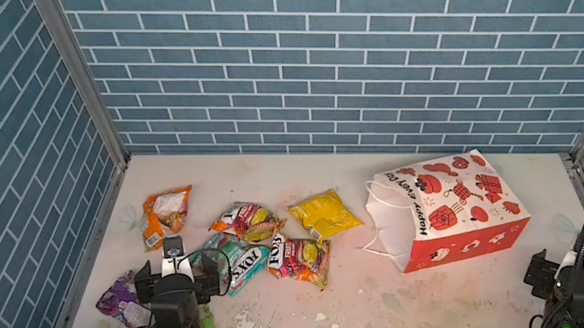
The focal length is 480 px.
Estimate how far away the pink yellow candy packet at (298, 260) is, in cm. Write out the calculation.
Endpoints: (268, 257), (328, 264)
True span: about 12.7 cm
Apparent span = sqrt((328 - 268)^2 + (264 - 257)^2) = 60 px
Depth = focal length * true span / apparent span = 480 * 12.7 / 60 = 101.6 cm
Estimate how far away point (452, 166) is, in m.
1.064
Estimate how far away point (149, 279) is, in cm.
82.5
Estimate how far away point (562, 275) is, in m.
0.730
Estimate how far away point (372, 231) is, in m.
1.105
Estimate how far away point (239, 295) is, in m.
0.982
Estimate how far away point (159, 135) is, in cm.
124.7
